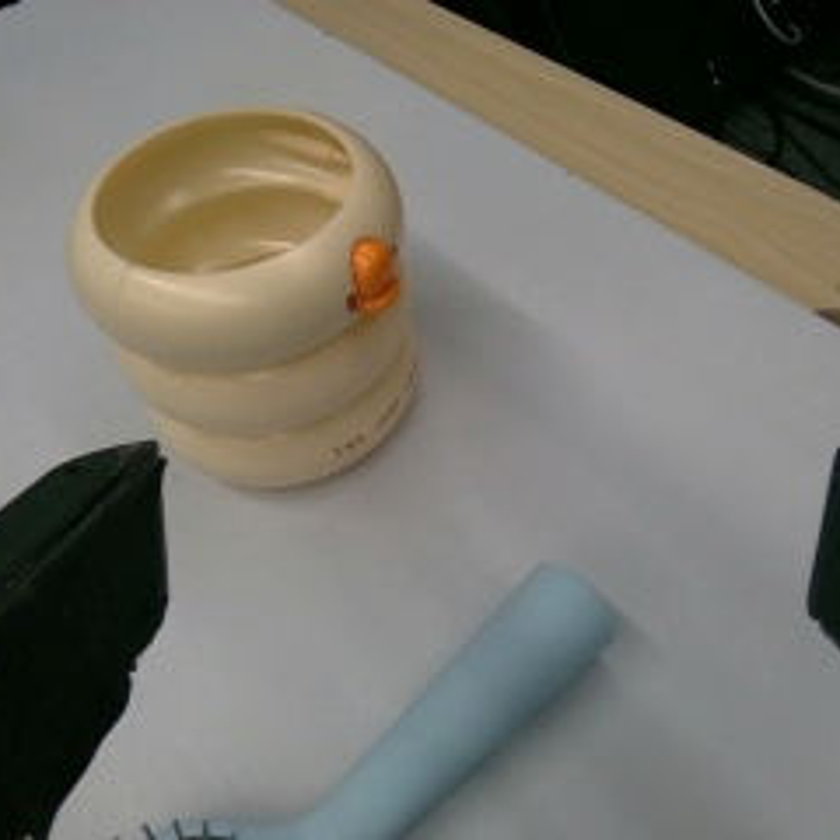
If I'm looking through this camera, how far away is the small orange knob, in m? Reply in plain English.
I'd estimate 0.213 meters.
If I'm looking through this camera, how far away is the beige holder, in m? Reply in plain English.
I'd estimate 0.207 meters.
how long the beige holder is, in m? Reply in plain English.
I make the beige holder about 0.125 meters.
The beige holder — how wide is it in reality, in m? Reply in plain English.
It measures about 0.089 meters.
